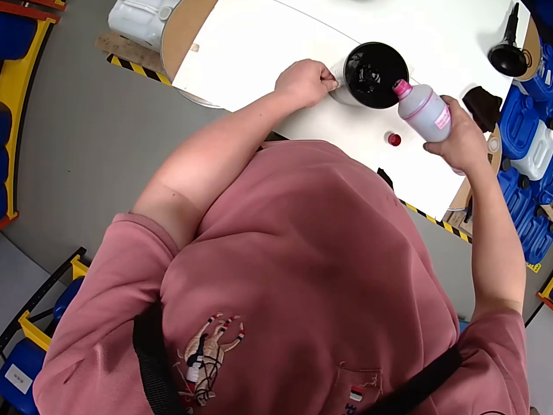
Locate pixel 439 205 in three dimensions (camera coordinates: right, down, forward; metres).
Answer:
(0.514, -0.004, 0.750)

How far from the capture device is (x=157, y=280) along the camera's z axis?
0.193 metres

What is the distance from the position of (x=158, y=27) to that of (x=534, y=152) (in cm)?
169.0

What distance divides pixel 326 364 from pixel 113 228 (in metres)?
0.214

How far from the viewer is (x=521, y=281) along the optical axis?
26.8cm

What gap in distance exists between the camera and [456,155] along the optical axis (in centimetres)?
36.7

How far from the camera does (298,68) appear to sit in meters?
0.405

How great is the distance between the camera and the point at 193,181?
28.9 cm

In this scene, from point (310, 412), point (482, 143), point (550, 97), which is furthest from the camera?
point (550, 97)

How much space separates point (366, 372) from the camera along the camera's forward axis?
0.146 m

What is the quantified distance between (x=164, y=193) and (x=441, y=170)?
76.6 cm

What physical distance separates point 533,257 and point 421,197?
1.304 metres

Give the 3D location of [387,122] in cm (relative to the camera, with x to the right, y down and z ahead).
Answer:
(29.6, -22.8, 66.0)

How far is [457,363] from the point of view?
17.3 cm

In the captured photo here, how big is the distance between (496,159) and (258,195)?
2.943ft

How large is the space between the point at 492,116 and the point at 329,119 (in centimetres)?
55.0

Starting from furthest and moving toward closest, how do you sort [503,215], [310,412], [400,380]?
[503,215], [400,380], [310,412]

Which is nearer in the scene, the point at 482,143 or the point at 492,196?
the point at 492,196

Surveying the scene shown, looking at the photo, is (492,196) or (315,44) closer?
(492,196)

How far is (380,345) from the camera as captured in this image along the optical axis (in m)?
0.164

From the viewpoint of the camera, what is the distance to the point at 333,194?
0.854ft

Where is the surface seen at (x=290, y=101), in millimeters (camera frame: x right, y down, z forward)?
(19, -157, 384)

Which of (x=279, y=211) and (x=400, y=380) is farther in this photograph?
(x=279, y=211)
